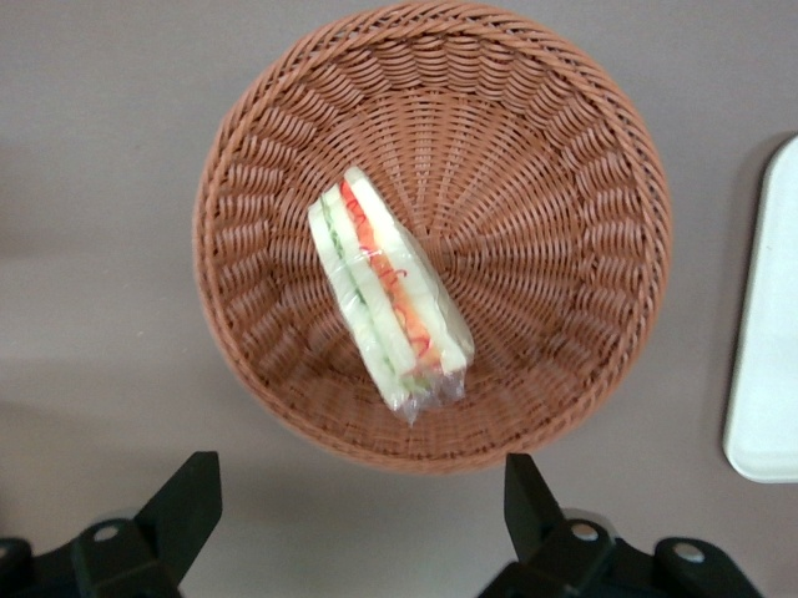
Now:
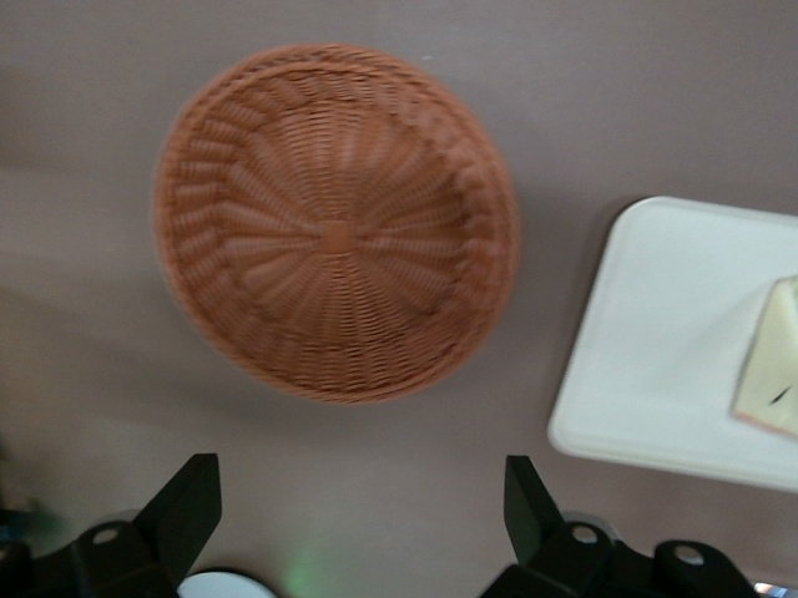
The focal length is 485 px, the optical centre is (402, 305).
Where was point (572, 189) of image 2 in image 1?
[706, 141]
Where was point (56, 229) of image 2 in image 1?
[74, 322]
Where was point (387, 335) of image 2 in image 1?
[501, 372]
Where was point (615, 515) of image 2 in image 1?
out of view
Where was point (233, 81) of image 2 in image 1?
[275, 80]
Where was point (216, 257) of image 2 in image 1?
[275, 314]
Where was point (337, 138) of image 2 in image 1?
[406, 135]
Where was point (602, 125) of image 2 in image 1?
[732, 51]
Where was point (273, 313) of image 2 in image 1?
[354, 372]
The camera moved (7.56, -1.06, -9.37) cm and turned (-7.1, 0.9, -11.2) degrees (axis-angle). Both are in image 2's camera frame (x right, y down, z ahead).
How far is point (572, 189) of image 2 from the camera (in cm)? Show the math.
In image 1: (706, 141)
Lens distortion: small
Corrected for the turn = (706, 141) rotated by (7.1, -0.9, 11.2) degrees = (741, 138)
Parallax in x = 741 - 572 = 169 px
Pixels from centre = 741 - 402 = 339 px
Depth = (focal length * move right - pixels from centre * move ahead) / parallax = (485 * 7.56 - 339 * (-9.37)) / 169 = (3666.6 - (-3176.43)) / 169 = 6843.03 / 169 = 40.5 cm
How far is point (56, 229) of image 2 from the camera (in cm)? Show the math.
In image 1: (74, 322)
Lens distortion: small
Corrected for the turn = (74, 322) rotated by (7.1, -0.9, 11.2) degrees = (68, 196)
Parallax in y = 196 - 229 = -33 px
Pixels from centre = 196 - 305 = -109 px
Depth = (focal length * move down - pixels from centre * move ahead) / parallax = (485 * (-1.06) - (-109) * (-9.37)) / (-33) = (-514.1 - 1021.33) / (-33) = -1535.43 / (-33) = 46.5 cm
